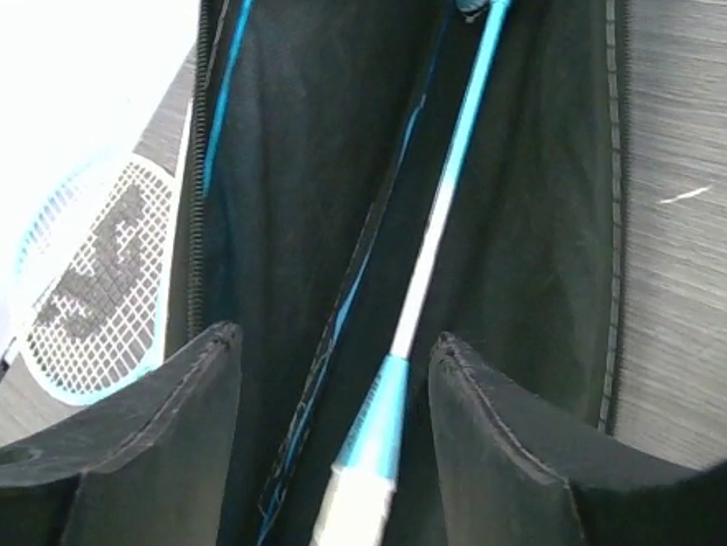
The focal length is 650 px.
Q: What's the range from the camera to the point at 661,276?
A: 32.9 cm.
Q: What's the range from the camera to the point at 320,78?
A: 24.5 cm.
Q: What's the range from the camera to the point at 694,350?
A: 31.1 cm.
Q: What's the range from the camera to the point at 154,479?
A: 8.1 cm.
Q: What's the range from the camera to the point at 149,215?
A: 51.8 cm.
